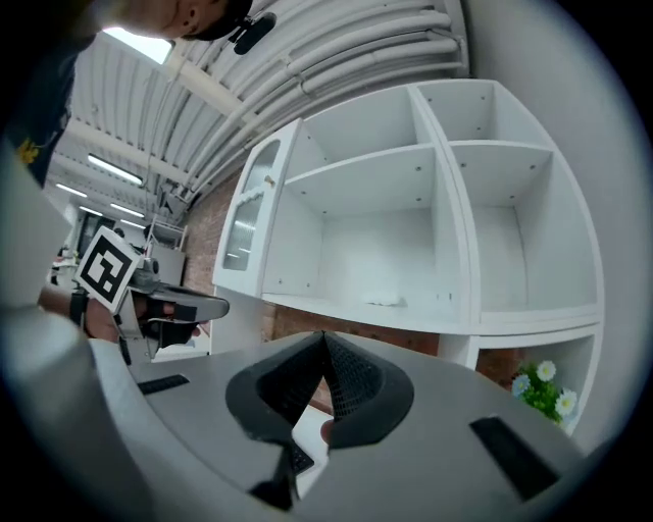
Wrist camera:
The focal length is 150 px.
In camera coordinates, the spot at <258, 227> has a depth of 39.0cm.
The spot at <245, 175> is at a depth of 54.8cm.
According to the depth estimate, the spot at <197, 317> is 15.5cm from the camera.
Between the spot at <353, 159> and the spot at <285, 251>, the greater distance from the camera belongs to the spot at <285, 251>.
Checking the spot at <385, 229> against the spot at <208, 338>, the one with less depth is the spot at <385, 229>.
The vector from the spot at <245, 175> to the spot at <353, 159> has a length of 47.7cm.
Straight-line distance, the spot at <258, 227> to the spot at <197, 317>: 28.3cm.
